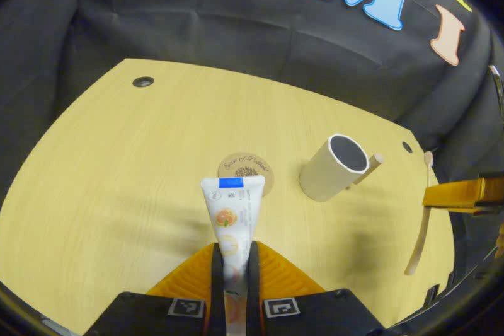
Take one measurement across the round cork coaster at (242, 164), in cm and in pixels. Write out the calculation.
Physical span ≈ 10.7 cm
Opposite edges: (222, 160), (273, 181)
Span in the image = √((273 − 222)² + (181 − 160)²) = 55 px
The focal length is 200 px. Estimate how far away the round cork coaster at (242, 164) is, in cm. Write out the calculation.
Distance from the camera = focal length × physical span / span in the image = 200 × 10.7 / 55 = 38.9 cm
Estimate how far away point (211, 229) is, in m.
0.285
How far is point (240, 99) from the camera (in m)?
0.535
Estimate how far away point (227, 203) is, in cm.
11.5
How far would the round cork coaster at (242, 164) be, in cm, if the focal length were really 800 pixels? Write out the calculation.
Distance from the camera = focal length × physical span / span in the image = 800 × 10.7 / 55 = 155.6 cm
